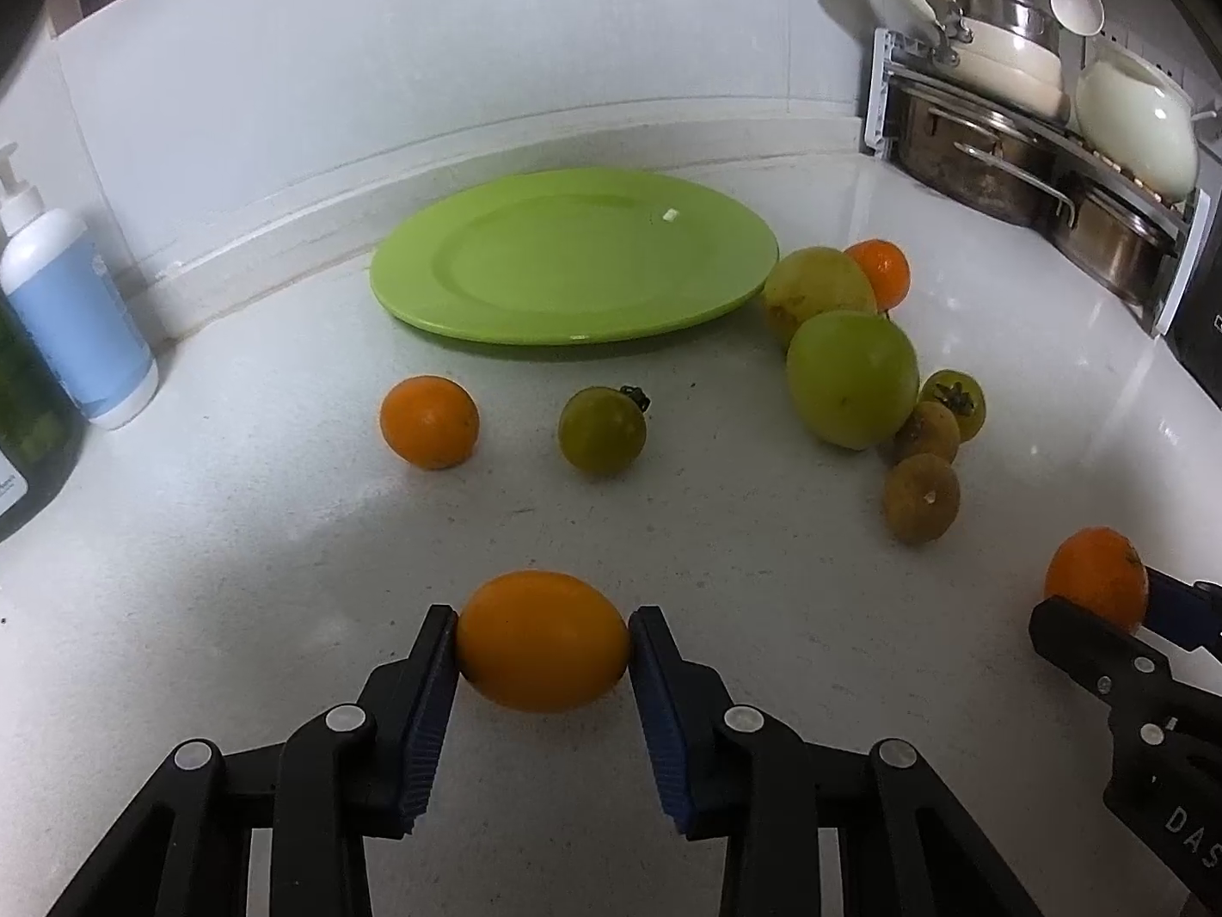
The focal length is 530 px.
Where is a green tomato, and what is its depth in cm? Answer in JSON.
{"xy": [602, 429], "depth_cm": 16.1}
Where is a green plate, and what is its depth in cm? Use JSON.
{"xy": [572, 255], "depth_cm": 27.0}
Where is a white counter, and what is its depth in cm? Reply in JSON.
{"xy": [249, 591], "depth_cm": 15.9}
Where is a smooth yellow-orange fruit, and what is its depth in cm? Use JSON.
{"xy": [542, 647], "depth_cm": 9.8}
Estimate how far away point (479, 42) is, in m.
0.261
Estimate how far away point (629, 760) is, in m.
0.117
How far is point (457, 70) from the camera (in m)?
0.271
